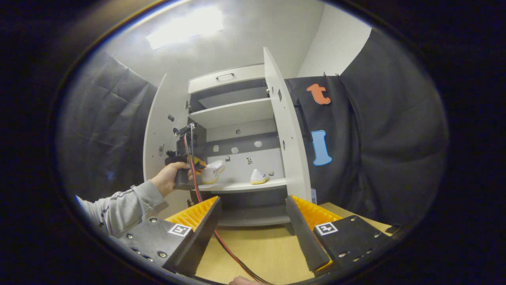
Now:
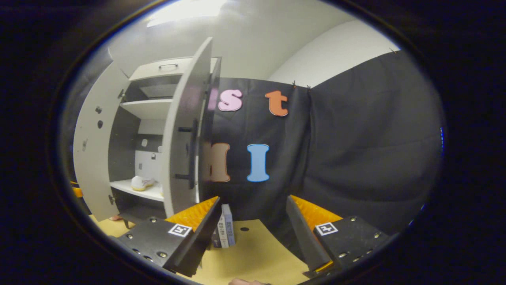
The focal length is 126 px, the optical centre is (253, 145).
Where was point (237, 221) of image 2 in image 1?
hidden
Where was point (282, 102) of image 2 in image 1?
[322, 92]
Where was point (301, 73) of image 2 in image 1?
[323, 64]
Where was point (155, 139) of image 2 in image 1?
[227, 143]
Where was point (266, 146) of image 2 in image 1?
[323, 131]
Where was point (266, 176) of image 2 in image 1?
[329, 158]
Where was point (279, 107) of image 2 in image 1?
[322, 97]
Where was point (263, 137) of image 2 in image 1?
[318, 124]
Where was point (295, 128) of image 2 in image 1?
[341, 112]
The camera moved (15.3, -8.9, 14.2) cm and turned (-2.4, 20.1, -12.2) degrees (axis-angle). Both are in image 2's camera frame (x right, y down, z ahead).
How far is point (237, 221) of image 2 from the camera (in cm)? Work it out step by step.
Match in image 1: hidden, so can't triangulate
Depth by eye: about 81.7 cm
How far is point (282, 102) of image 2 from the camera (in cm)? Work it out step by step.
Match in image 1: (322, 92)
Lens distortion: too large to triangulate
Depth by eye: about 101.6 cm
